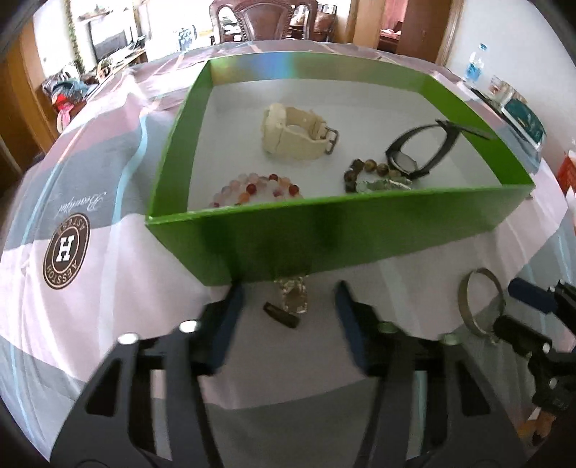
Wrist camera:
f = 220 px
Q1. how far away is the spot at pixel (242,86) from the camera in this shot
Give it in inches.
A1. 7.9 inches

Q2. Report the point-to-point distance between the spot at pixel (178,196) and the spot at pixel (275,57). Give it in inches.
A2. 7.4 inches

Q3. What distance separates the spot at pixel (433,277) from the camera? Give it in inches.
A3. 5.3 inches

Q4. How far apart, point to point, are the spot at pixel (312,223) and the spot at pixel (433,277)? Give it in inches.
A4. 4.6 inches

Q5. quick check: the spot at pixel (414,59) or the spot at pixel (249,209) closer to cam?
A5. The spot at pixel (249,209)

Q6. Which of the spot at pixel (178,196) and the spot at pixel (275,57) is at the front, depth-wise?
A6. The spot at pixel (178,196)

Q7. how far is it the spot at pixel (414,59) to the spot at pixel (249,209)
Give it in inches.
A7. 36.8 inches

